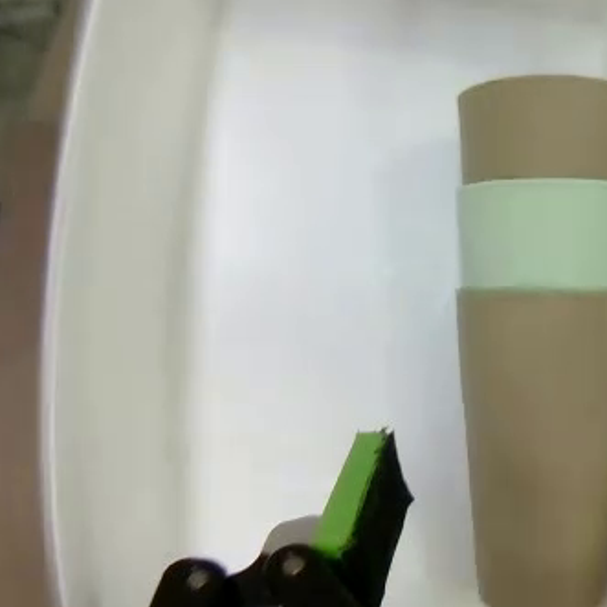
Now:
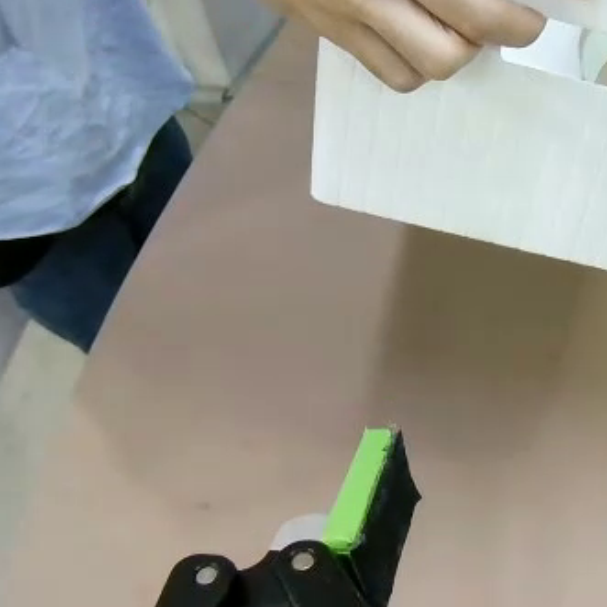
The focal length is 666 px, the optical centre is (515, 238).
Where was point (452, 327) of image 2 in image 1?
hidden
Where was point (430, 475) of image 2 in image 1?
out of view
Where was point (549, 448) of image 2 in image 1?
out of view
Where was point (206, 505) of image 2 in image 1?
out of view
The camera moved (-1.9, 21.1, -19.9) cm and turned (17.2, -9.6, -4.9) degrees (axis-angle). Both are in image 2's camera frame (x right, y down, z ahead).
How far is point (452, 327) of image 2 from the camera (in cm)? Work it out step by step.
Same point in image 1: hidden, so can't triangulate
Estimated depth ≈ 51.7 cm
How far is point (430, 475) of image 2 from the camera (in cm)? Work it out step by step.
Same point in image 1: out of view, so can't triangulate
Estimated depth ≈ 44.0 cm
